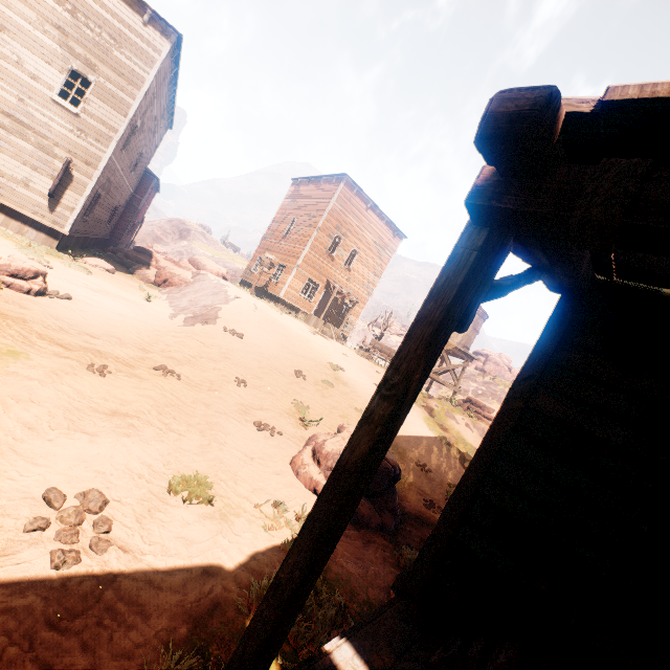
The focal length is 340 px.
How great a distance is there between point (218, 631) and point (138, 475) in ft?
6.74

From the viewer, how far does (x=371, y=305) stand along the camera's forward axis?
7600 cm

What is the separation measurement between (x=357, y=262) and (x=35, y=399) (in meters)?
25.1

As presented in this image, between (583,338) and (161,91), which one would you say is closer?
(583,338)

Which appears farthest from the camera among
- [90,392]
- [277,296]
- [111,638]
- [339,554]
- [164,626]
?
[277,296]

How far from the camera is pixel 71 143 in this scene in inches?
563

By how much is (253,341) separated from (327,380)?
332 centimetres

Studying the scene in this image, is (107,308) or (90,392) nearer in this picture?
(90,392)

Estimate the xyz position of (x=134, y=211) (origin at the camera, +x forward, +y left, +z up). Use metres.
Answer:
(27.81, 16.64, 10.21)

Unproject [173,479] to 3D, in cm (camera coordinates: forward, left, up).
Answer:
(420, 203, -182)

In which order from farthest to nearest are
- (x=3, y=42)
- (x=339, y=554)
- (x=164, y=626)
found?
(x=3, y=42)
(x=339, y=554)
(x=164, y=626)

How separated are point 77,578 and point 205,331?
33.1ft

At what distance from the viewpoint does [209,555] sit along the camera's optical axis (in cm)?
346

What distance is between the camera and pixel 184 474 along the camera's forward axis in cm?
435

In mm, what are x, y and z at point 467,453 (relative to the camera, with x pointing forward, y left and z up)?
(14781, -5843, -5243)

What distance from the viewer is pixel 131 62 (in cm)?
1453

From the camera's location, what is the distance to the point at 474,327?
69.0 ft

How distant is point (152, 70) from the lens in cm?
1488

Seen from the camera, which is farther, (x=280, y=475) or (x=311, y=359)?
(x=311, y=359)

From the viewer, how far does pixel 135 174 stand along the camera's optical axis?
77.9 ft

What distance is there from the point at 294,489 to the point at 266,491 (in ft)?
2.20

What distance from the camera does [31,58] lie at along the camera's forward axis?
13.2m

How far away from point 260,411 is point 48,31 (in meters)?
17.4
